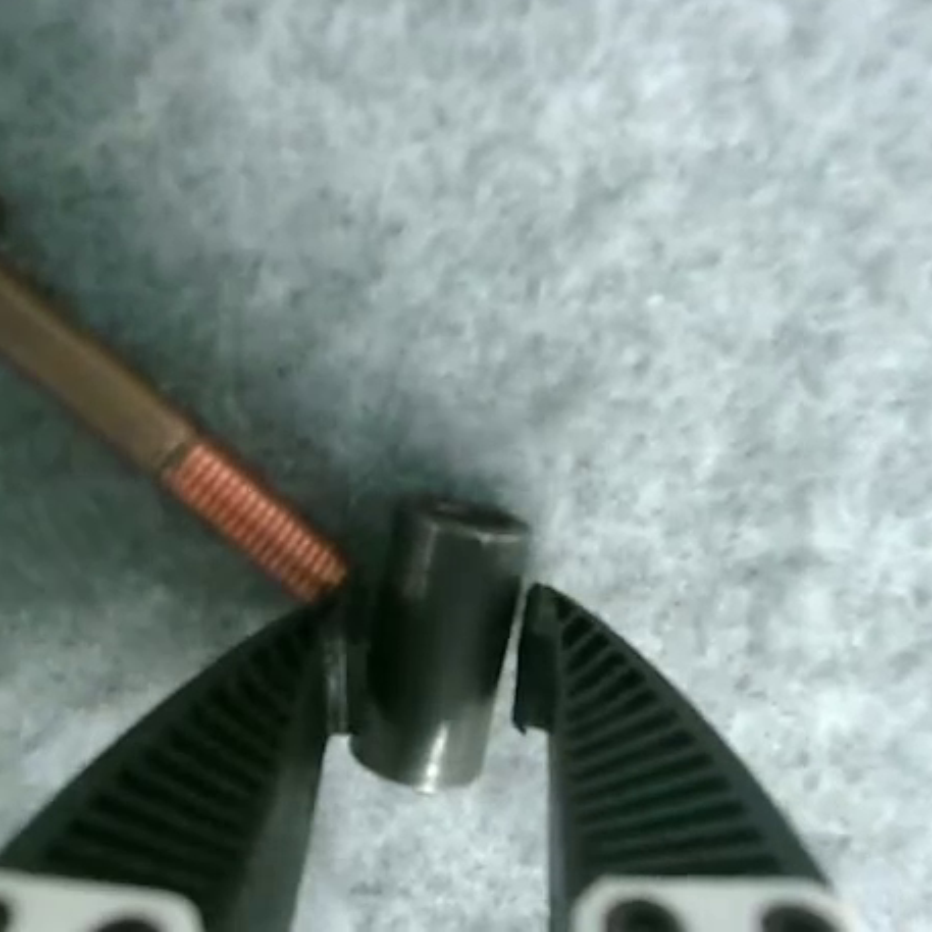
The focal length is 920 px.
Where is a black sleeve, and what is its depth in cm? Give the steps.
Pixel: (437, 718)
Edges: (372, 631), (501, 660)
Size in pixels = √((501 - 372)² + (660 - 631)²) = 132 px
Real size ≈ 1.6 cm
Distance = focal length · real size / size in pixels = 920 · 1.6 / 132 = 11.2 cm
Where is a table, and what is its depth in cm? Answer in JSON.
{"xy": [780, 260], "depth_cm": 11.6}
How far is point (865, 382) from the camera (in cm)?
11.8
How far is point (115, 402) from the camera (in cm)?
10.9
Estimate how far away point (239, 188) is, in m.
0.11
